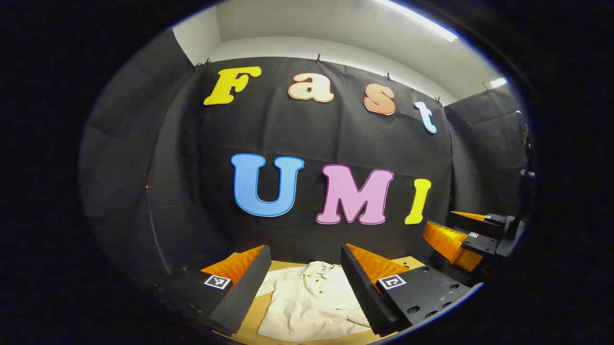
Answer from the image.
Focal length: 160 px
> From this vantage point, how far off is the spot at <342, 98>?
approx. 0.663 m
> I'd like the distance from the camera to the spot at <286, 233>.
approx. 0.678 m
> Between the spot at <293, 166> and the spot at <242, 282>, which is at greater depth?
the spot at <293, 166>
